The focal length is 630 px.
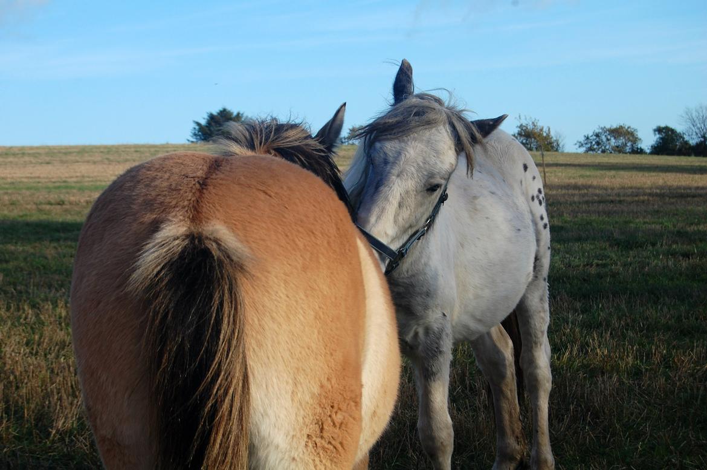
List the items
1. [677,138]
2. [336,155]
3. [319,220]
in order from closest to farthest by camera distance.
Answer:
[319,220] < [336,155] < [677,138]

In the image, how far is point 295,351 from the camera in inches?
58.1

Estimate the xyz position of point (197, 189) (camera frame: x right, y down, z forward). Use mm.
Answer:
(-387, -114, 1549)

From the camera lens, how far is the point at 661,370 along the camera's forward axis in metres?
4.79

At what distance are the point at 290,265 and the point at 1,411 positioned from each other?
11.4ft

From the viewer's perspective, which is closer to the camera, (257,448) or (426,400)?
(257,448)

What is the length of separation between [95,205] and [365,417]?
1.05 metres

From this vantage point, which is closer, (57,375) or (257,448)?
(257,448)

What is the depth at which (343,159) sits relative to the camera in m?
32.5

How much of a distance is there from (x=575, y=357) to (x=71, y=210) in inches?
617

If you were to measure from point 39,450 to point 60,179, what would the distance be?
29032 mm

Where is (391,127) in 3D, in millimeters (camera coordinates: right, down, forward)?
(191, -533, 3119)

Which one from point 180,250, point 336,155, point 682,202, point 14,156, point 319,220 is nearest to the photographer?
point 180,250

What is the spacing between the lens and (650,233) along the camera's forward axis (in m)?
11.1

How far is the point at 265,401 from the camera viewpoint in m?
1.45

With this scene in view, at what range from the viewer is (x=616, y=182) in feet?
77.8

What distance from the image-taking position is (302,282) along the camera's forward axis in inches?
59.9

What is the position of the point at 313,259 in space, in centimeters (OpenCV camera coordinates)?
(-10, 6, 157)

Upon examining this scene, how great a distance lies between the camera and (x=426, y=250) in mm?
3090

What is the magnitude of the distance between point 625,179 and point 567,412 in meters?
23.5

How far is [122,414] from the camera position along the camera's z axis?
1434 millimetres

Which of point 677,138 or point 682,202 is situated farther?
point 677,138

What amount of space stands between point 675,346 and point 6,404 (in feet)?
17.0
